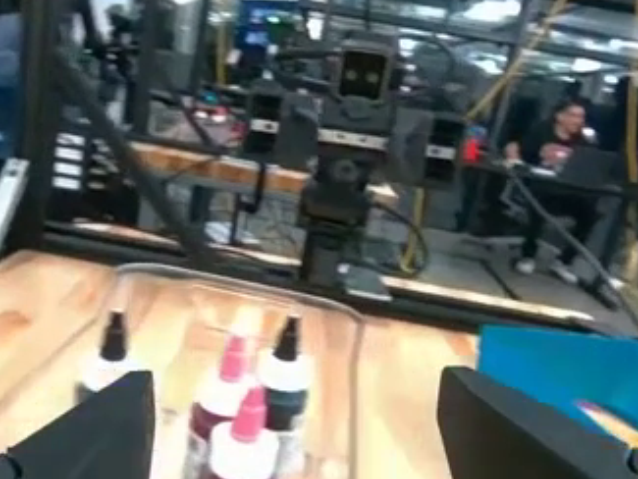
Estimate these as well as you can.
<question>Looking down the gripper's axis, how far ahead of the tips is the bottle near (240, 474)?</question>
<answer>12.7 cm</answer>
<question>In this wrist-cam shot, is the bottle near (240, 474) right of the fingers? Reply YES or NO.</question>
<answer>NO</answer>
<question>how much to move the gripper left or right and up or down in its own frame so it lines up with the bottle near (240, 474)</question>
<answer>1.6 cm left, then 10.8 cm down</answer>
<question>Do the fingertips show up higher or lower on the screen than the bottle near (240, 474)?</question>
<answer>higher</answer>
